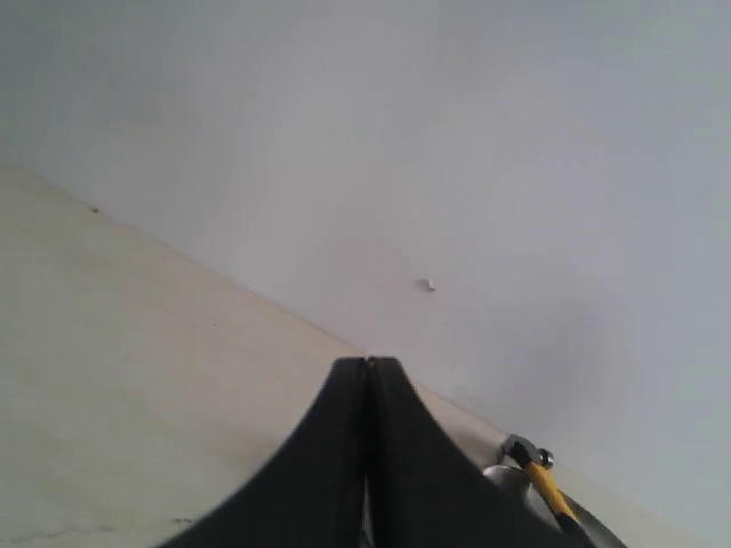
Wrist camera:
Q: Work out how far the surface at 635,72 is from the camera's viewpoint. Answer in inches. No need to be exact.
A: The surface at 635,72 sits about 23 inches away.
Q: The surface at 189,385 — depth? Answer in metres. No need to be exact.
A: 0.49 metres from the camera.
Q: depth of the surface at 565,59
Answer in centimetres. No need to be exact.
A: About 59 centimetres.
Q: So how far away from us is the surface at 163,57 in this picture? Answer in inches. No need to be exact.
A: Looks like 24 inches.
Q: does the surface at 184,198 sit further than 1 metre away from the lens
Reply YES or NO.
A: NO
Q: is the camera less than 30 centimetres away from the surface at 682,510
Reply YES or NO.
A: NO
